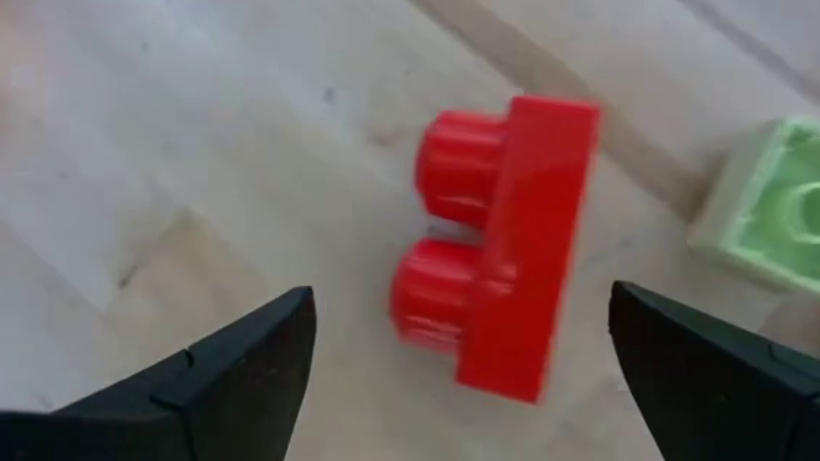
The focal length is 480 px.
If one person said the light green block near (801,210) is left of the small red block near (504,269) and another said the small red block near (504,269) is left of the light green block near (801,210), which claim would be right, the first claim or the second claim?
the second claim
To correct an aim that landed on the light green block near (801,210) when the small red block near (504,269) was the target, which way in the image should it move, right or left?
left
